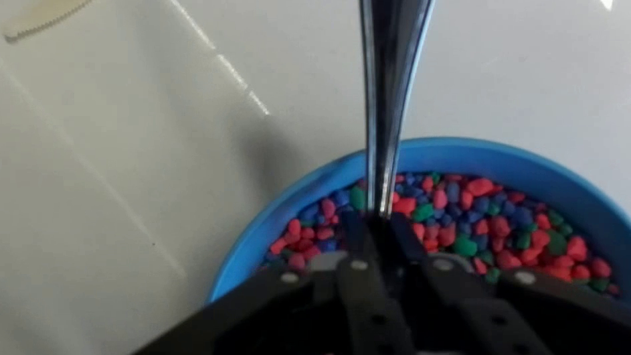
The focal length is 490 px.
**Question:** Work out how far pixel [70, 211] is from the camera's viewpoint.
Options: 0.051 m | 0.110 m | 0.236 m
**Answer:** 0.236 m

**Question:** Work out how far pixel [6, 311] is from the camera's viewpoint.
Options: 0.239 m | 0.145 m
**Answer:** 0.239 m

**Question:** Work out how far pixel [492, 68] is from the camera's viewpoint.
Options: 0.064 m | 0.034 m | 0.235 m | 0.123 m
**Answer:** 0.235 m

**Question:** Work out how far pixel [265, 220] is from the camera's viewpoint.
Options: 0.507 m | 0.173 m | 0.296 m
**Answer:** 0.173 m

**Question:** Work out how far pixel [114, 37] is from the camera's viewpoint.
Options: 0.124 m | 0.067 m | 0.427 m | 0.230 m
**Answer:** 0.230 m

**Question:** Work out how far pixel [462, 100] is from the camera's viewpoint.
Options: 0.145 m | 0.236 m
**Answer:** 0.236 m

